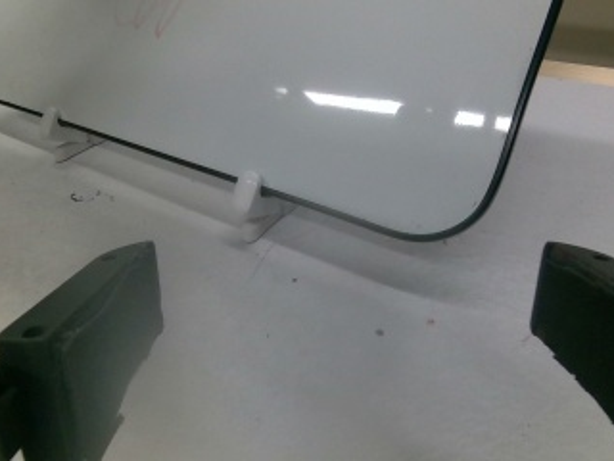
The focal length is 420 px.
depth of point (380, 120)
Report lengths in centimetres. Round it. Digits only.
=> 18
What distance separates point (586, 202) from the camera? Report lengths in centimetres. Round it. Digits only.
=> 22
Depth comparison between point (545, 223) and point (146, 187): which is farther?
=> point (146, 187)
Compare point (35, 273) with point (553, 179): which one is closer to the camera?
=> point (35, 273)
